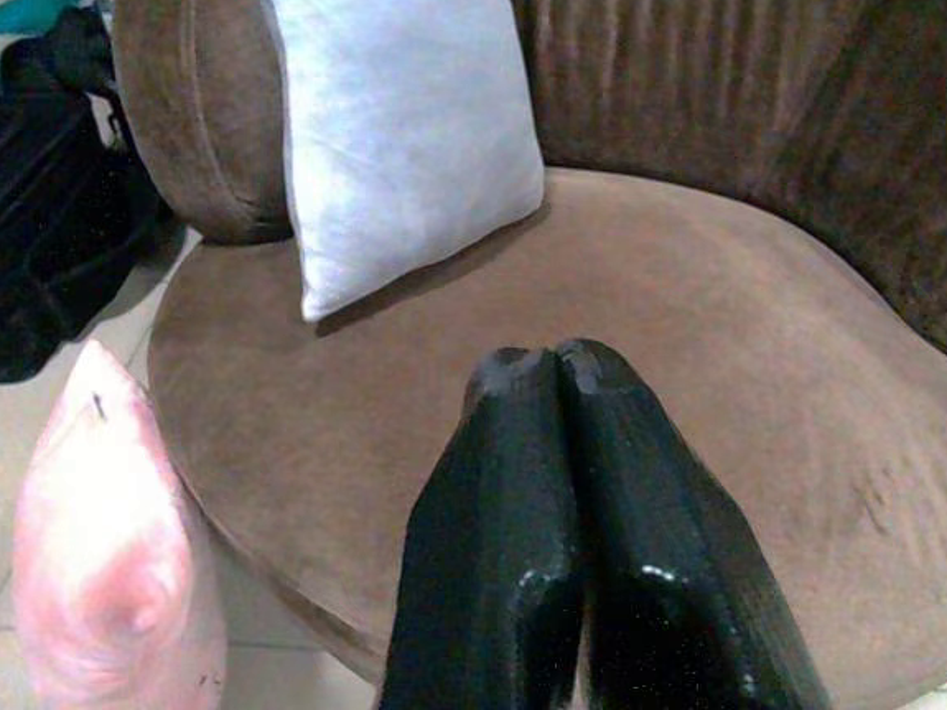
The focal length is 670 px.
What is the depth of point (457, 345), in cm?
50.7
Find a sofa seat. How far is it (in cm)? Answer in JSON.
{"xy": [868, 455], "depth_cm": 46.2}
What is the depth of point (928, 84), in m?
0.541
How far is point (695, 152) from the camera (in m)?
0.687
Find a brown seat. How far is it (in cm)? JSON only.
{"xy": [821, 74], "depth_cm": 61.1}
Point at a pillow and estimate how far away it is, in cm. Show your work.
Pixel: (415, 157)
Edges: (285, 118), (524, 76)
Size in pixels = sqrt((524 - 285)**2 + (118 - 76)**2) = 243 px
Real size ~ 19.1 cm
Distance = focal length * real size / size in pixels = 670 * 19.1 / 243 = 52.7 cm
